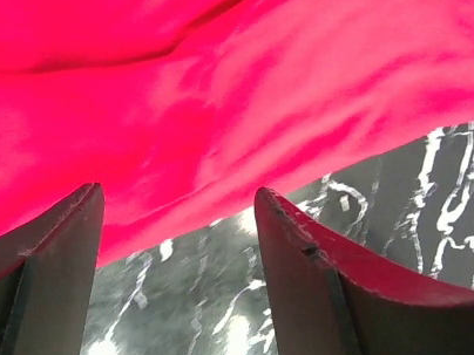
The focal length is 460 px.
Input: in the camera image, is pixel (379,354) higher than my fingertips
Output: no
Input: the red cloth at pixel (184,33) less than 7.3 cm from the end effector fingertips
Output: no
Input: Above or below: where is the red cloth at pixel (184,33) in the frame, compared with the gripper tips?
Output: above
